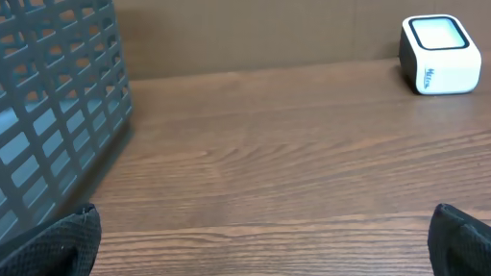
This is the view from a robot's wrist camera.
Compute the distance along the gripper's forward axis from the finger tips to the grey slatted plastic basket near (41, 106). roughly 16.1 cm
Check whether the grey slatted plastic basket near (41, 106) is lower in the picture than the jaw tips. no
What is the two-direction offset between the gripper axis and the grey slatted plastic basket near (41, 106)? 18.1 cm left, 3.7 cm down
